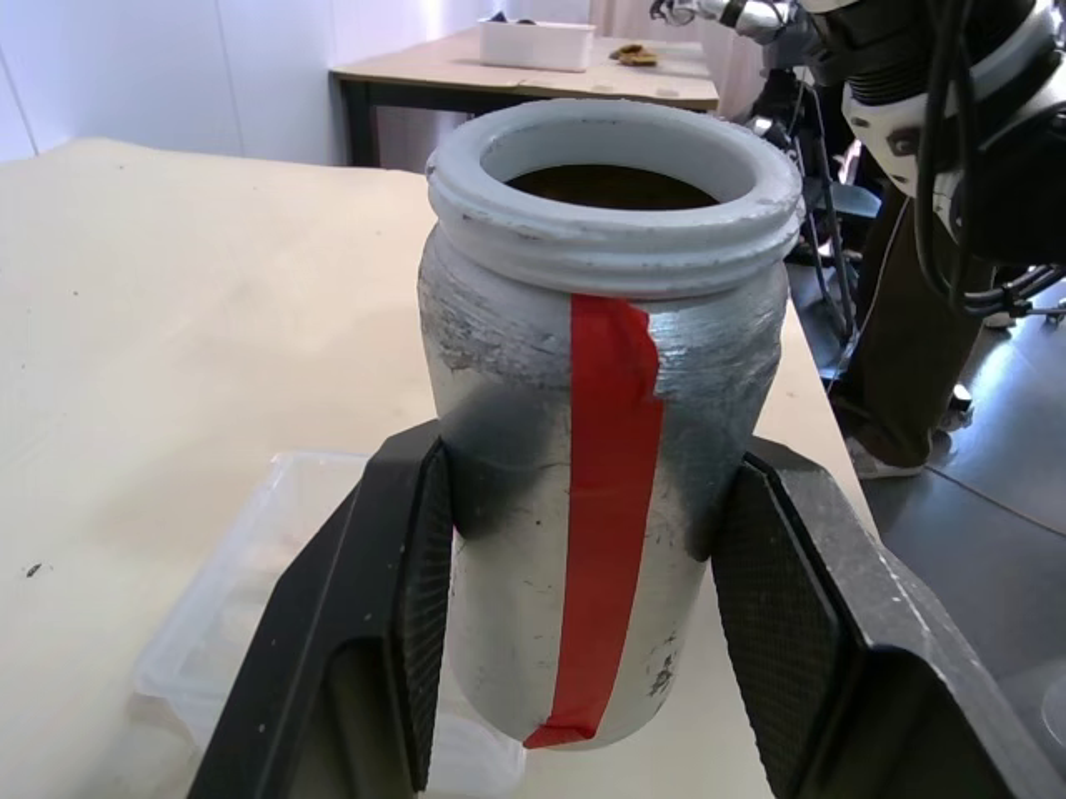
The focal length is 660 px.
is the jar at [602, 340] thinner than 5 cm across yep
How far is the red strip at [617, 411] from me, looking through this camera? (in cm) It's about 6.7 cm away.
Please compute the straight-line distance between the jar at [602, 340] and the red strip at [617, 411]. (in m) My estimate is 0.008 m.
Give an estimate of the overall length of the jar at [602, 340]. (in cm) Estimated 9.5 cm.
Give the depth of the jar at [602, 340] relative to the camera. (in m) The depth is 0.064 m.
